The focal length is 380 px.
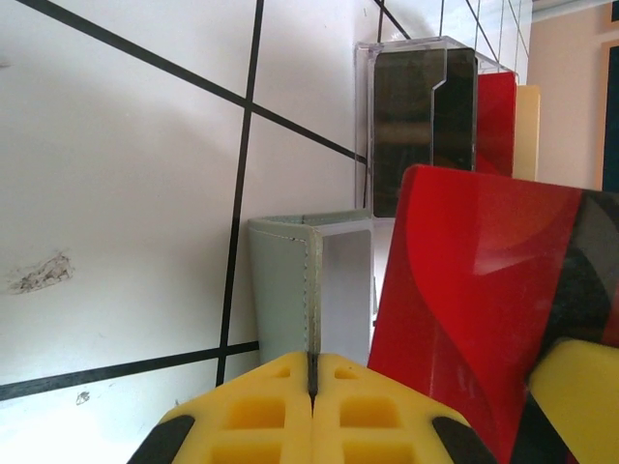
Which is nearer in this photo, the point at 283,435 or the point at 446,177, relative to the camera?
the point at 283,435

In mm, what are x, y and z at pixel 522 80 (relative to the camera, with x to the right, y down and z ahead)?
(347, -248, 611)

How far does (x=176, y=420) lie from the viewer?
6.3 cm

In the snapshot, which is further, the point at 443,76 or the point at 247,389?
the point at 443,76

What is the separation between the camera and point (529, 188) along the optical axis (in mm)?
80

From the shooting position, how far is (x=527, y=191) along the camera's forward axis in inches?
3.17

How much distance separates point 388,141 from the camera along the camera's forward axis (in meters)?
0.22

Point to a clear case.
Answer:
(416,116)

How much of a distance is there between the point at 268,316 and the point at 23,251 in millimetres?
83

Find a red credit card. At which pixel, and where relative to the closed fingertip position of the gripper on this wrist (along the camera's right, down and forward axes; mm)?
(474, 299), offset (36, -20, -9)

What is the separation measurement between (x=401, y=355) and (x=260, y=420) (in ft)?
0.12

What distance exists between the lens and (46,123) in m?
0.10

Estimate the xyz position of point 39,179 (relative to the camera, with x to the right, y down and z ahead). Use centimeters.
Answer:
(-7.1, -1.4, 10.0)

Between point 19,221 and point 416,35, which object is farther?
point 416,35

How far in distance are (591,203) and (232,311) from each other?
0.12 m

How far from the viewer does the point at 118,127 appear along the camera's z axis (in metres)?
0.12

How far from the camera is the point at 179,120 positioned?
0.431 ft

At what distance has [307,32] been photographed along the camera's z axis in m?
0.18

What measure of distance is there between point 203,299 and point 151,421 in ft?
0.14
